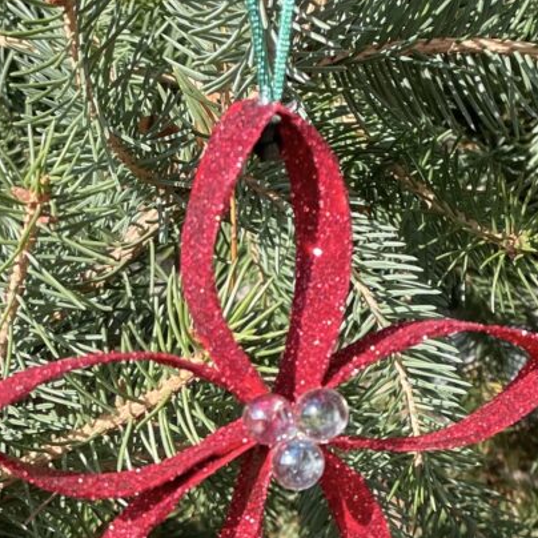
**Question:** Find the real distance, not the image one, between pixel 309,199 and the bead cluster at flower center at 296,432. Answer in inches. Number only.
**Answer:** 2.1

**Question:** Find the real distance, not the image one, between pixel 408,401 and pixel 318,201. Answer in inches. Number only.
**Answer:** 4.4

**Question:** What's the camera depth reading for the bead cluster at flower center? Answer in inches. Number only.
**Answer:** 16.7

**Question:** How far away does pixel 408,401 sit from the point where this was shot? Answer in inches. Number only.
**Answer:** 21.1

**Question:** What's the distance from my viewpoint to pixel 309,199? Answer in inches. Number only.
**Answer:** 17.4

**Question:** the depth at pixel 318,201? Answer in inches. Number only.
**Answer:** 17.1

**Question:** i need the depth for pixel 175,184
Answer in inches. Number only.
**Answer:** 19.2

